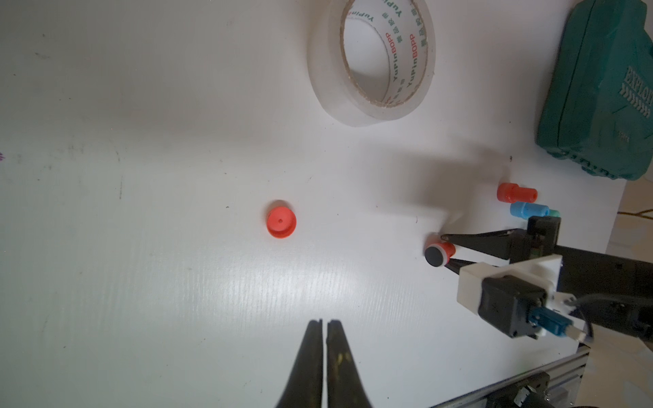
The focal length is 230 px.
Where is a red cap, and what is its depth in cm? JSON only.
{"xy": [282, 220], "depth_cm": 20.4}
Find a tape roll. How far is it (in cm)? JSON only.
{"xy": [400, 19], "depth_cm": 18.9}
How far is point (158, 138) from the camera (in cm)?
16.2
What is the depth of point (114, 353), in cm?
17.3
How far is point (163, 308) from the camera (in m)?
0.181
